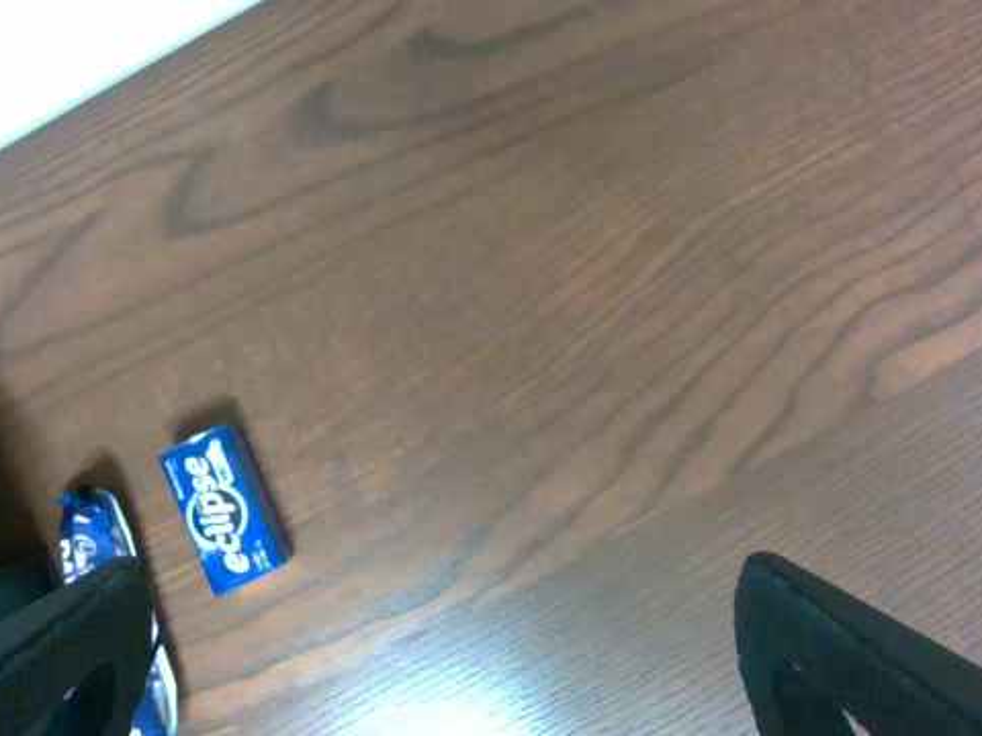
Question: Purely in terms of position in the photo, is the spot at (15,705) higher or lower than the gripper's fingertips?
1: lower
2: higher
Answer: 1

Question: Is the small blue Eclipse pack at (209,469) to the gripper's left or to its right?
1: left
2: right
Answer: 1

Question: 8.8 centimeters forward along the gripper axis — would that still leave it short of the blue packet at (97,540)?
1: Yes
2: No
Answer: 1

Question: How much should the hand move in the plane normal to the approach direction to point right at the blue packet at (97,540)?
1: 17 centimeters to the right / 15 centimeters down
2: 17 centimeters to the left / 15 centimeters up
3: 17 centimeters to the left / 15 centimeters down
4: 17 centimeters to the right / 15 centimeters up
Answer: 3

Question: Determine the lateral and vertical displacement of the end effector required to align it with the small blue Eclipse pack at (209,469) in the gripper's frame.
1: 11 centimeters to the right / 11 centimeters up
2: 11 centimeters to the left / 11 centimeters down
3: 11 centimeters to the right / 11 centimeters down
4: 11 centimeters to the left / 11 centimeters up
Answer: 2

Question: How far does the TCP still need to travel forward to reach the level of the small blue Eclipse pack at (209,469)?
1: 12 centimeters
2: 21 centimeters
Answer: 2

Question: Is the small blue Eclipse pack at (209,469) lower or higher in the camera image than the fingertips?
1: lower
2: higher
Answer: 2

